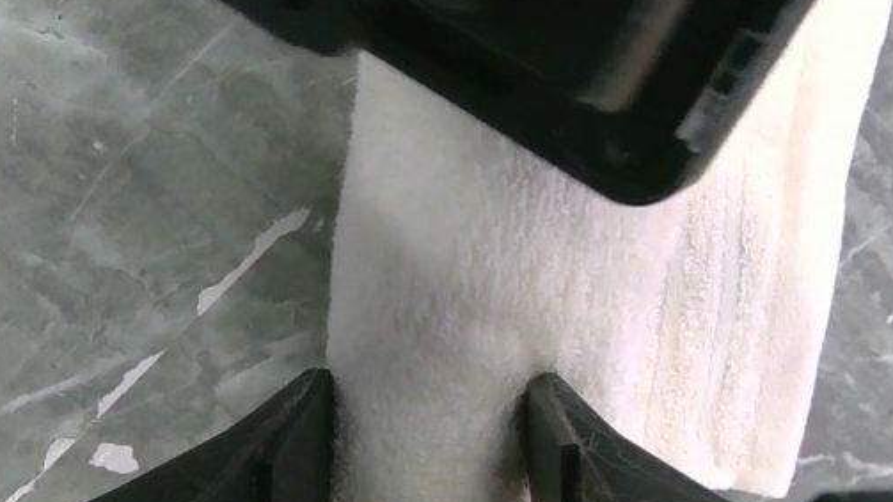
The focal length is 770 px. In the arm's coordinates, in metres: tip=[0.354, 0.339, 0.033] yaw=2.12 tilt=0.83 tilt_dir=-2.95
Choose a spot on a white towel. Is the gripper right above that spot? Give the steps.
White towel: pixel (505, 281)
Where the gripper would land: (429, 392)
Gap right in the picture ≈ 0.009 m
Gap up in the picture ≈ 0.023 m
Picture right, in the arm's axes = (cos(yaw), sin(yaw)) = (cos(2.12), sin(2.12)) = (-0.522, 0.853)
Picture up, in the arm's axes = (-sin(yaw), cos(yaw)) = (-0.853, -0.522)
Move = gap right × picture right + gap up × picture up = 0.009 × (-0.522, 0.853) + 0.023 × (-0.853, -0.522) = (-0.024, -0.004) m
Target = tip + move = (0.354, 0.339) + (-0.024, -0.004) = (0.330, 0.335) m
Distance to move = √((-0.024)² + (-0.004)²) = 0.024 m
Lined up (within 0.02 m)? 0.024 ≥ 0.02, so no
